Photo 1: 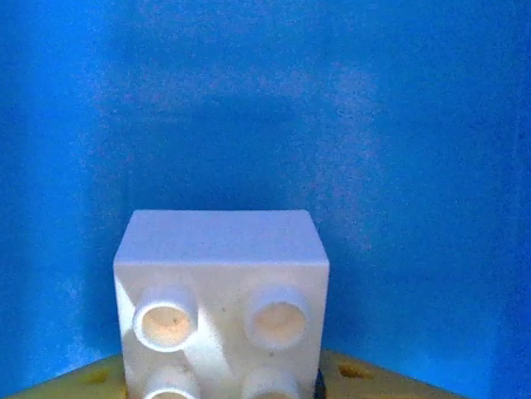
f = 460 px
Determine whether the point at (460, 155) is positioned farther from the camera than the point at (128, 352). Yes.
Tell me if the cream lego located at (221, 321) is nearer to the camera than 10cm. Yes.
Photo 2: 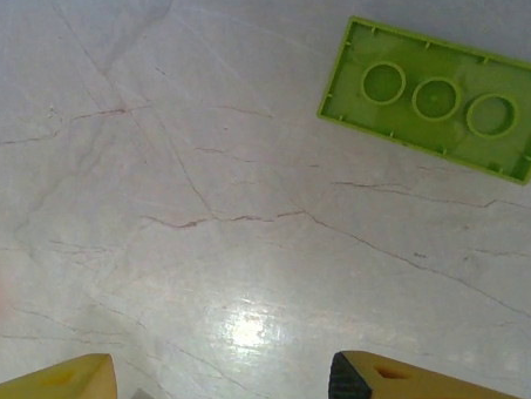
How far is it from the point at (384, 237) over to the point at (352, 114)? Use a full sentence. The Euclidean distance from the point at (384, 237) to the point at (352, 114) measures 4.6cm.
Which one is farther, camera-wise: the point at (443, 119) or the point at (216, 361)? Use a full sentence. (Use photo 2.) When the point at (443, 119) and the point at (216, 361) are compared by camera distance, the farther is the point at (216, 361).
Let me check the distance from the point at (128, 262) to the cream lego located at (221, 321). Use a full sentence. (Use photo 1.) The direct distance between the point at (128, 262) and the cream lego located at (221, 321) works out to 1.7cm.
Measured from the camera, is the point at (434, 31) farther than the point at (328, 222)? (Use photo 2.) No.
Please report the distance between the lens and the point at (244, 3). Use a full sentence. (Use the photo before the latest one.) The distance between the camera and the point at (244, 3) comes out to 9.6cm.
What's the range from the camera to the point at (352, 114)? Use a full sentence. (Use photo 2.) The distance between the lens and the point at (352, 114) is 15.2cm.
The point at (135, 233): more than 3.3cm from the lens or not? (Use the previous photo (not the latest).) Yes.
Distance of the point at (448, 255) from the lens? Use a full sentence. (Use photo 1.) From where the picture was taken, the point at (448, 255) is about 10.6cm away.
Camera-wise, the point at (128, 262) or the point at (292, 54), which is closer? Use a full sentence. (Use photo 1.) The point at (128, 262) and the point at (292, 54) differ in depth, and the closer of them is the point at (128, 262).
